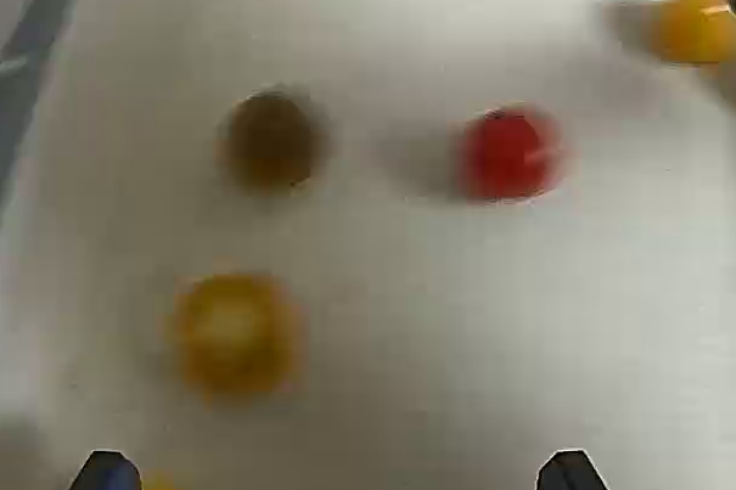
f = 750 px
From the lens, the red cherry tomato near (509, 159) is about six inches away.
